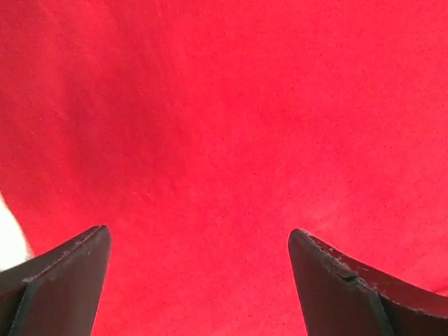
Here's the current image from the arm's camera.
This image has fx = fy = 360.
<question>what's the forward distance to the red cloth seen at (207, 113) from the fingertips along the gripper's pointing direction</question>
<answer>10.0 centimeters</answer>
